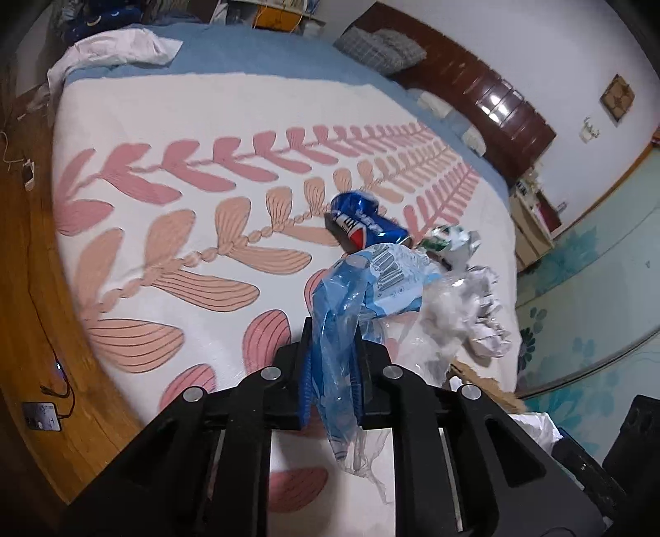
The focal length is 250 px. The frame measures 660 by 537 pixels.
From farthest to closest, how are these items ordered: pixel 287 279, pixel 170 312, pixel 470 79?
pixel 470 79
pixel 287 279
pixel 170 312

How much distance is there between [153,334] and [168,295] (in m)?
0.028

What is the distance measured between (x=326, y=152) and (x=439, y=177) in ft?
1.228

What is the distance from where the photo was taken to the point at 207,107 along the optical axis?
0.314 metres

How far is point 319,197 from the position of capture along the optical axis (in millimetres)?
313

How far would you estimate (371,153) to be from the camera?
474mm

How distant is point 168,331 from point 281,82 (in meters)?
0.628

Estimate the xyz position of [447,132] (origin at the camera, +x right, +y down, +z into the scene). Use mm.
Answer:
(616, -695, 1089)

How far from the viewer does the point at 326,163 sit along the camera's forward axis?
0.369 m

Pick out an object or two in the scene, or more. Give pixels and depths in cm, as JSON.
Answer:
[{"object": "crushed blue Pepsi can", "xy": [363, 223], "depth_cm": 26.4}, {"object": "blue sheet", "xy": [256, 54], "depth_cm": 59.8}, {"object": "dark wooden headboard", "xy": [495, 95], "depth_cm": 115.4}]

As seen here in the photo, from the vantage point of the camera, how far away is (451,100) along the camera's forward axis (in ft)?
4.257

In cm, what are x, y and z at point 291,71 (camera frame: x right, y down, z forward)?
(-11.7, -58.6, 59.6)

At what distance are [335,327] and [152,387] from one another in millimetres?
108

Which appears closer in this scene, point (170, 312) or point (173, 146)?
point (170, 312)

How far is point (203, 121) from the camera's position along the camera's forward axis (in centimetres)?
28.8

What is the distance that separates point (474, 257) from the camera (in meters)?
0.437

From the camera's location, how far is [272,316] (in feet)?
0.559

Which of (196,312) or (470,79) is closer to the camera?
(196,312)
